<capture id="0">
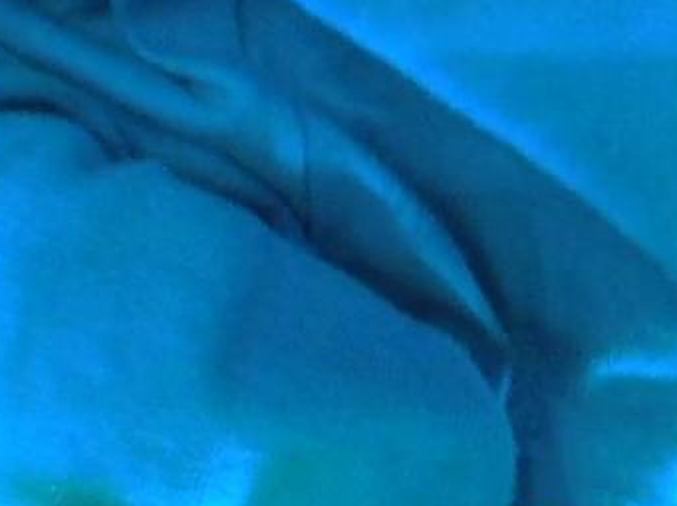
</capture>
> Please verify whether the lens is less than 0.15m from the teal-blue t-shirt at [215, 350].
yes
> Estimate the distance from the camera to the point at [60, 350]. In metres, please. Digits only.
0.073
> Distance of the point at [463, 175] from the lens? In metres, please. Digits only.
0.094
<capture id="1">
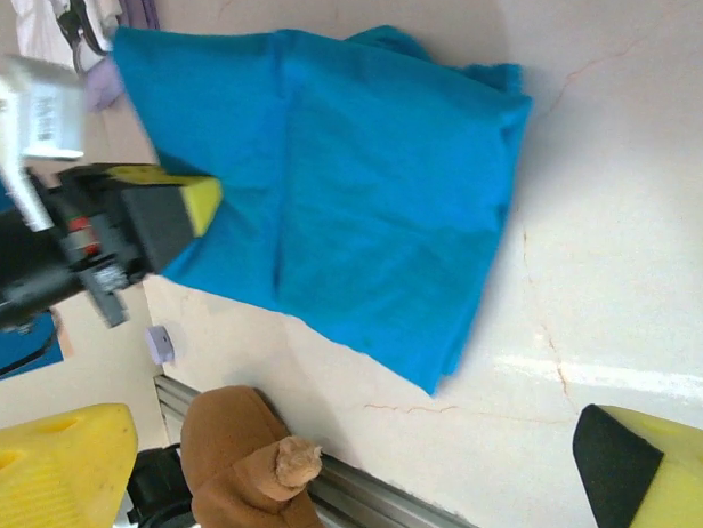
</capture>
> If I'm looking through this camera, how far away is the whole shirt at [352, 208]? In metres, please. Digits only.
0.252
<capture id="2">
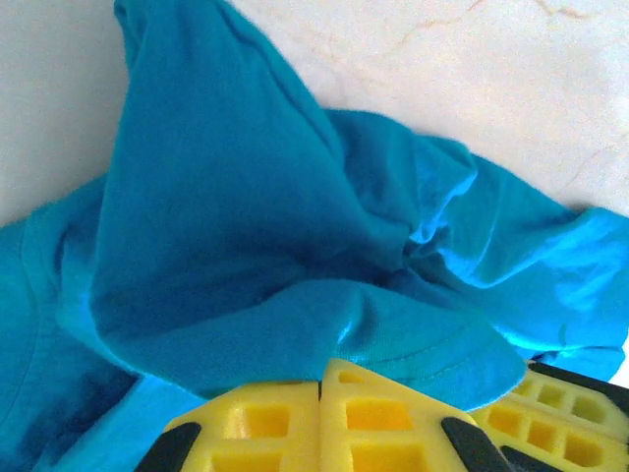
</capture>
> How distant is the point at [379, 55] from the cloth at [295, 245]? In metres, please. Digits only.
0.088
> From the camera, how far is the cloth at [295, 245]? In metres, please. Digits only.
0.127
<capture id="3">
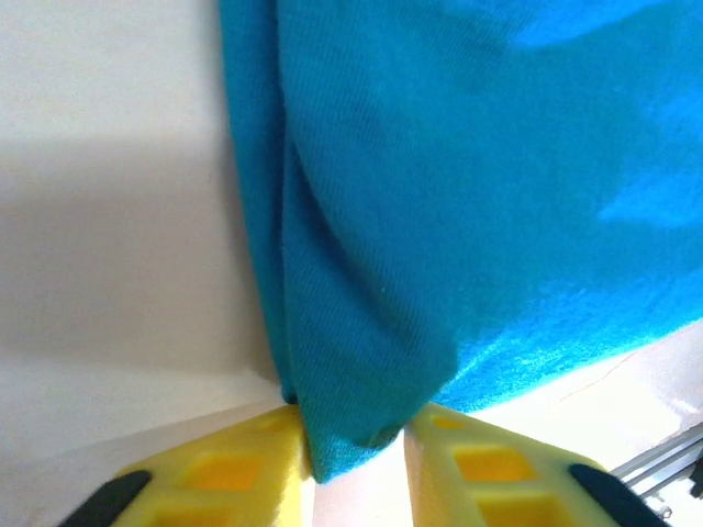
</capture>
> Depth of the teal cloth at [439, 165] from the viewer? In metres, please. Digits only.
0.081
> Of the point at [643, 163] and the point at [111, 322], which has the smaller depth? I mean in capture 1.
point at [643, 163]
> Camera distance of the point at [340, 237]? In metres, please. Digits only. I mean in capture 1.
0.267
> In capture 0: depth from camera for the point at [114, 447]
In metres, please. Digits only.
0.071
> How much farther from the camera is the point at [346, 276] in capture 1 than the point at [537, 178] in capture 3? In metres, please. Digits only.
0.180
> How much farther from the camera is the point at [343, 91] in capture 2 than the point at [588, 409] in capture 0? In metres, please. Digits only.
0.053
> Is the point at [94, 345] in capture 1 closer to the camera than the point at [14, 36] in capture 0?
no
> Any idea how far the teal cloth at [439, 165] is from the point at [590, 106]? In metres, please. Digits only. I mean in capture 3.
0.041
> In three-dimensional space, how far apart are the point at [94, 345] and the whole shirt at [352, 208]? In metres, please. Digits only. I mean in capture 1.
0.659
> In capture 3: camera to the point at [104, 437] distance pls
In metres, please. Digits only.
0.077
